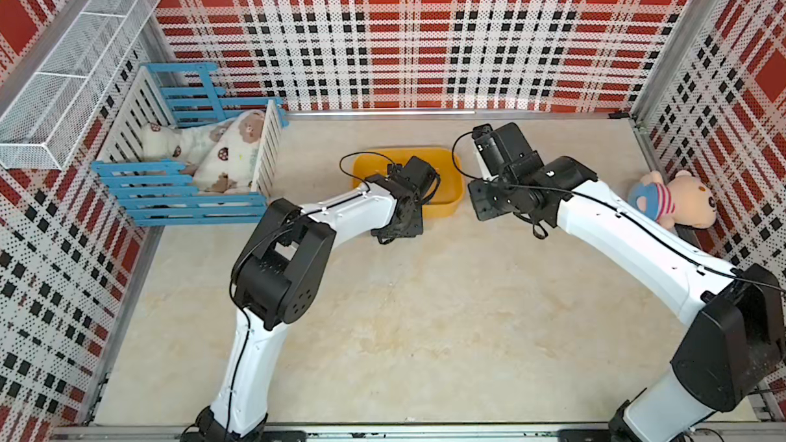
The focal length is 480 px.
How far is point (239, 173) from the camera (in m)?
1.059
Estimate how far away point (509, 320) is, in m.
0.898
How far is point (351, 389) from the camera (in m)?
0.827
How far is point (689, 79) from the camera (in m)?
1.086
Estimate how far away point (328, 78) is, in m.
1.222
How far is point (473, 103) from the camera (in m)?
1.279
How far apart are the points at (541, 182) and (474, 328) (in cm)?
41.6
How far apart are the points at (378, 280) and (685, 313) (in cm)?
58.2
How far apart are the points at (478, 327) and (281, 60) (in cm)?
76.1
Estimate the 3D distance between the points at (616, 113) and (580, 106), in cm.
10.1
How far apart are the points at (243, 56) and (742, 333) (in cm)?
107.9
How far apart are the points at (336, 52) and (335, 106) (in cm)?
17.9
